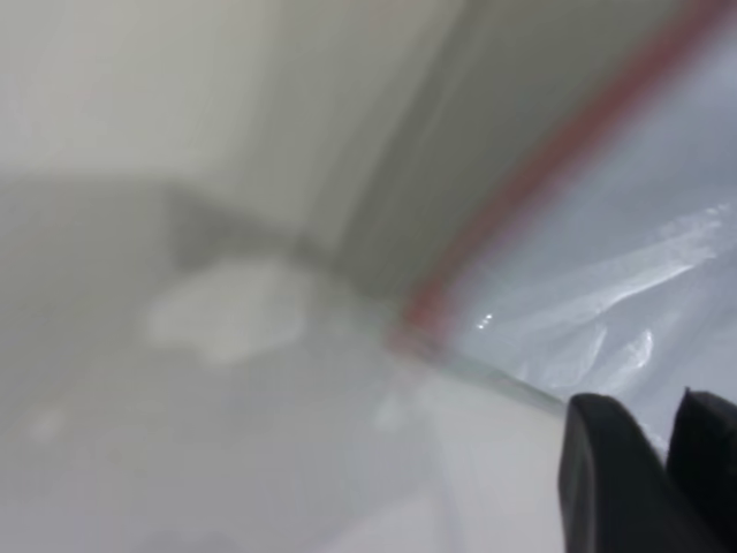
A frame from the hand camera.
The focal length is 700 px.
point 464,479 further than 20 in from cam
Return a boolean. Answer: False
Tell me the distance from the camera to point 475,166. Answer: 8.7 in.
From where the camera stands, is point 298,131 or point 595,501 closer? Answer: Point 595,501.
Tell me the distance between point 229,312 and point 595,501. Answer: 4.8 in.
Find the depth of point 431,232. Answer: 8.6 in.
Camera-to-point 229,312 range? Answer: 7.6 in.
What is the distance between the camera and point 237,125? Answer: 7.4 in.
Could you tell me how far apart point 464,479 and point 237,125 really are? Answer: 5.2 in.
